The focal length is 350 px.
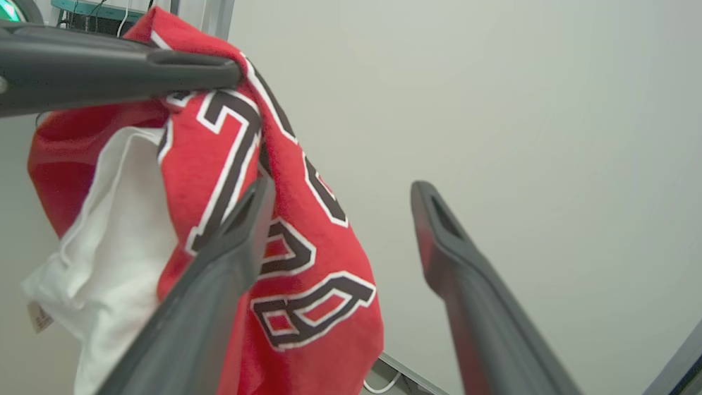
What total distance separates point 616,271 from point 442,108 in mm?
365

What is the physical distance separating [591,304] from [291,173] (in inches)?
24.21

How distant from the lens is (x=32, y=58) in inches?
3.25

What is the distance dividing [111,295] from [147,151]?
52 millimetres

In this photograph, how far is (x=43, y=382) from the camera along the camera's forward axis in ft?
1.879

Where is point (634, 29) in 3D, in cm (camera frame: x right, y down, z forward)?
(38.2, -22.5, 44.1)

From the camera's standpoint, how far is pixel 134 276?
0.121 meters

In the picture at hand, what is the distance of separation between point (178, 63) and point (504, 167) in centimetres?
54.9

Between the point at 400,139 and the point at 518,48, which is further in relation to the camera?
the point at 400,139

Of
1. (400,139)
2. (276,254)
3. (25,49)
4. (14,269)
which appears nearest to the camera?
(25,49)

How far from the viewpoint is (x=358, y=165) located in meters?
0.680

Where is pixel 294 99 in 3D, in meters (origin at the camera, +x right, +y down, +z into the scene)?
(-0.120, -0.207, 0.711)

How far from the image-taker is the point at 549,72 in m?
0.499

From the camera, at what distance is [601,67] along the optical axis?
18.45 inches

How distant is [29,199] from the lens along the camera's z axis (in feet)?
3.188

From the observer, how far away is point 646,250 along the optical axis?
0.502 meters

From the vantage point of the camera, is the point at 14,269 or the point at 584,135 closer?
the point at 584,135

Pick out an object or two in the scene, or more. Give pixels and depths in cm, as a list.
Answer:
- jersey (312, 273): 13.5 cm
